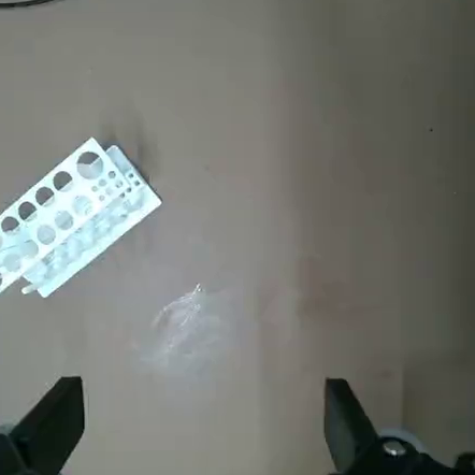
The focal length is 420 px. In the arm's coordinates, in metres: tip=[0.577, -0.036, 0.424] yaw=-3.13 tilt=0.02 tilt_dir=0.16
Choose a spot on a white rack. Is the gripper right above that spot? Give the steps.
White rack: pixel (54, 221)
Where the gripper would land: (235, 246)
Gap right in the image ≈ -0.209 m
Gap up in the image ≈ 0.041 m
Image right, in the arm's axes = (cos(yaw), sin(yaw)) = (cos(-3.13), sin(-3.13)) = (-1.000, -0.012)
Image up, in the arm's axes = (-sin(yaw), cos(yaw)) = (0.012, -1.000)
Move = gap right × image right + gap up × image up = -0.209 × (-1.000, -0.012) + 0.041 × (0.012, -1.000) = (0.209, -0.038) m
Goal = tip + move = (0.577, -0.036) + (0.209, -0.038) = (0.786, -0.074) m
Length of the move = √(0.209² + (-0.038)²) = 0.212 m
Lined up (within 0.02 m)? 0.212 ≥ 0.02, so no
